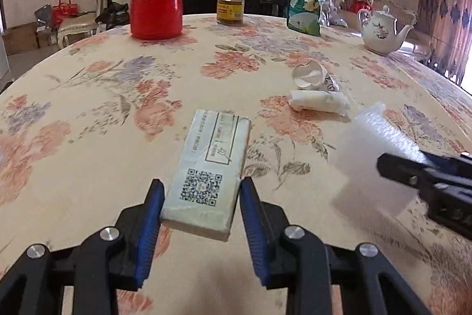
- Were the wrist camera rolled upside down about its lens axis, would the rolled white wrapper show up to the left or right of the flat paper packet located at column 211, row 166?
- left
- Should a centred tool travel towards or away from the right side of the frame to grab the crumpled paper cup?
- towards
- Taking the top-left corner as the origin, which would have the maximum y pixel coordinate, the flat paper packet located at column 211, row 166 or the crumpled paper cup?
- the flat paper packet
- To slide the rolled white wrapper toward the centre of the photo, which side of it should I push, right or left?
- right
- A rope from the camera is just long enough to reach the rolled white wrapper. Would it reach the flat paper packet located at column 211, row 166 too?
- yes
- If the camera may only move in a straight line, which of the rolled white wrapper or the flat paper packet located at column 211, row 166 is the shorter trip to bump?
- the flat paper packet
